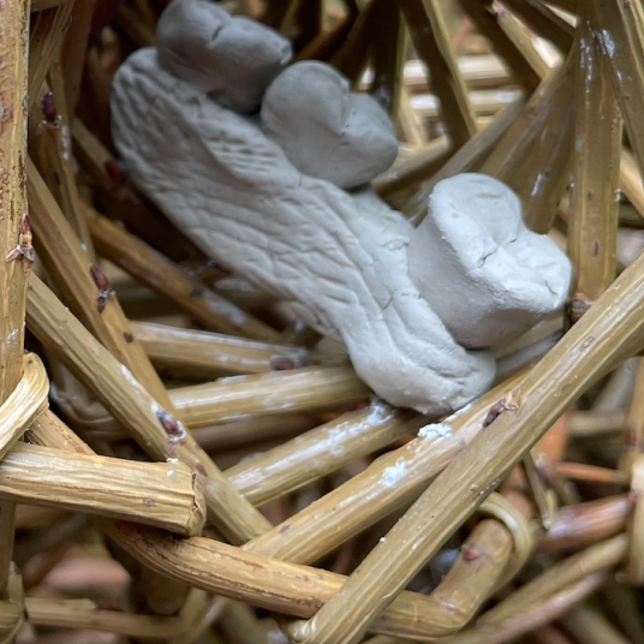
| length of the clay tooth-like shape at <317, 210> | 8.6 cm |
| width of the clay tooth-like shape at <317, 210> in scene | 3.8 cm |
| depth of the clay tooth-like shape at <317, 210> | 28.7 cm |
